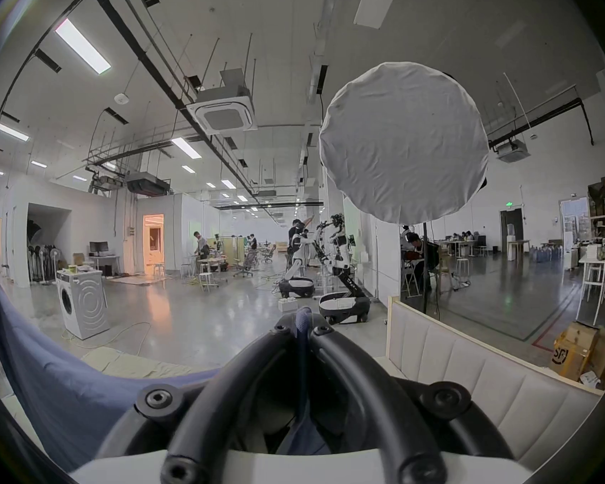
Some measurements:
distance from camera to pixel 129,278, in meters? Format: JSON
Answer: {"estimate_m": 5.033}
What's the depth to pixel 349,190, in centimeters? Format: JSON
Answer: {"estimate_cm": 106.1}
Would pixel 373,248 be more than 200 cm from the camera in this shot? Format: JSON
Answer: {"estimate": true}
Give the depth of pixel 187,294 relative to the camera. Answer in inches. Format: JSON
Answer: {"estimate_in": 167.1}
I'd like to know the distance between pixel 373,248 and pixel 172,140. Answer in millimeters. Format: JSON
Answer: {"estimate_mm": 4658}
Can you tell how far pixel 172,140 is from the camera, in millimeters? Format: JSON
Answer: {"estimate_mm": 3358}
